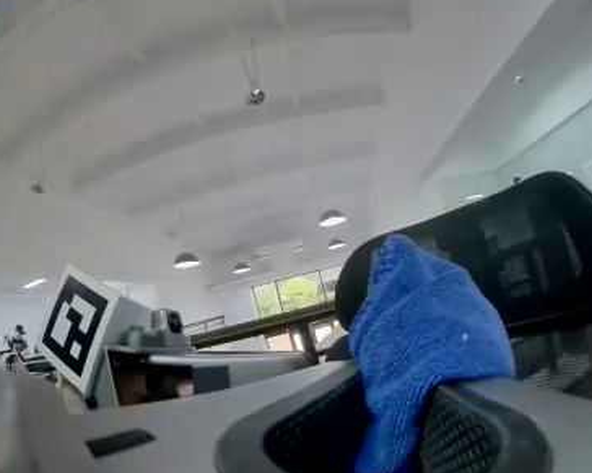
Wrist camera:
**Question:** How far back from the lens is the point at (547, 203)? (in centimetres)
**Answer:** It's about 15.6 cm away.

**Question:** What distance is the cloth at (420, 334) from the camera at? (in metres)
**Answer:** Around 0.077 m.

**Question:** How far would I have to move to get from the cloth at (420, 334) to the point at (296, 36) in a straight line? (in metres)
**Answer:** Best guess: 3.080 m.

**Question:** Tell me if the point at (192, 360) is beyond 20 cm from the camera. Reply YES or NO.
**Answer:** NO

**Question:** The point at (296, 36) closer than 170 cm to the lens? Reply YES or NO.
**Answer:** NO

